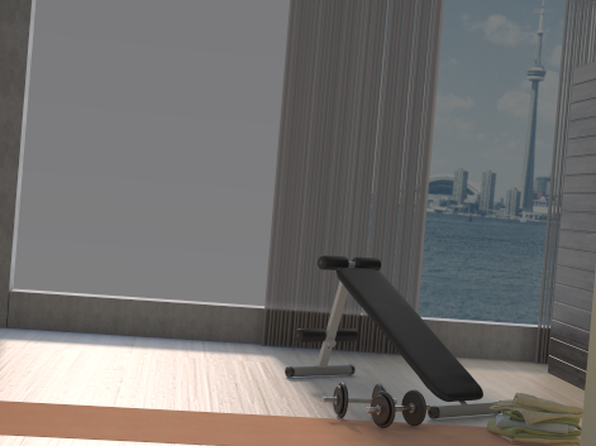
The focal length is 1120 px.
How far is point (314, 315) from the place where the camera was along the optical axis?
807cm

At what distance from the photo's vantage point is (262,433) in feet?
16.4

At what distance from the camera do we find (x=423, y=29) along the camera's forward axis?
26.6 feet

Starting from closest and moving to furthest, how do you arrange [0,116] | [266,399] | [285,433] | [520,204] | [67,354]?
[285,433], [266,399], [67,354], [0,116], [520,204]

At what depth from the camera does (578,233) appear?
7387 mm

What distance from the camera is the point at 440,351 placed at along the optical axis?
20.1 feet

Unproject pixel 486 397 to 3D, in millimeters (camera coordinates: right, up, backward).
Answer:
(1102, -1020, -6505)

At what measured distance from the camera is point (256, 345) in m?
8.04

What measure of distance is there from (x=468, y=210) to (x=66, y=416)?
33642mm

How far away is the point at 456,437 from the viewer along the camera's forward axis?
5.24 meters

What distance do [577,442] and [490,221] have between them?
108 ft

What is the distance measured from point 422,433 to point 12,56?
13.9ft

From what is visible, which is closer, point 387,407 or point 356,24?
point 387,407

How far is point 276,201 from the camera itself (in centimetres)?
804

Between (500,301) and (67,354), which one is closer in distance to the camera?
(67,354)

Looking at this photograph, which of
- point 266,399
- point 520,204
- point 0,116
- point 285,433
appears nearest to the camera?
point 285,433

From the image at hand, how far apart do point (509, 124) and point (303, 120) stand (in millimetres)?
30388

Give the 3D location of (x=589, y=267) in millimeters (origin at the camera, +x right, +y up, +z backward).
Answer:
(1878, -286, -7154)

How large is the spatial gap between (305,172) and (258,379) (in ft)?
6.65

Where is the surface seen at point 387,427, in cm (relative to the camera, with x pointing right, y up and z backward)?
(43, -98, -537)

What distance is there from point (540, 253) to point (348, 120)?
30.0 m

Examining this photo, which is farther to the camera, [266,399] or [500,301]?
[500,301]

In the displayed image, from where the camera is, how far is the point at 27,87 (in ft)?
26.3
